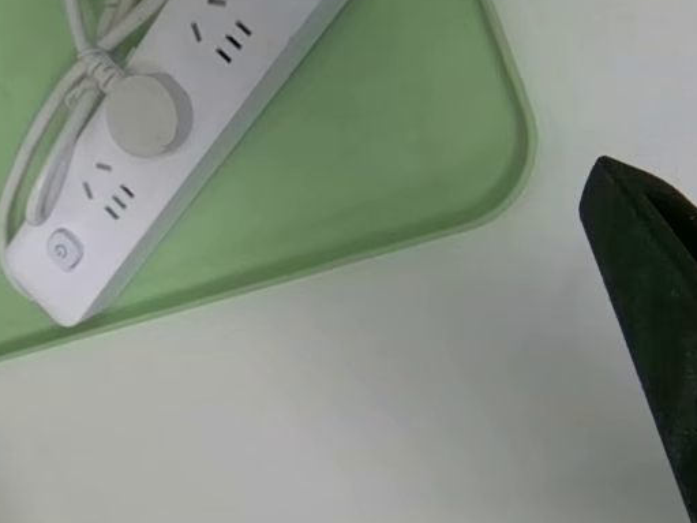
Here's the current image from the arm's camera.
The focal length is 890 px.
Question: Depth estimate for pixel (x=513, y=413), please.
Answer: Roughly 36.4 cm

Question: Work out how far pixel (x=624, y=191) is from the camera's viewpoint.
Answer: Roughly 11.5 cm

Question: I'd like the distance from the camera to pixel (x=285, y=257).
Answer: Roughly 37.5 cm

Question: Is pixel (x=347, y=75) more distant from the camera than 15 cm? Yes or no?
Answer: Yes

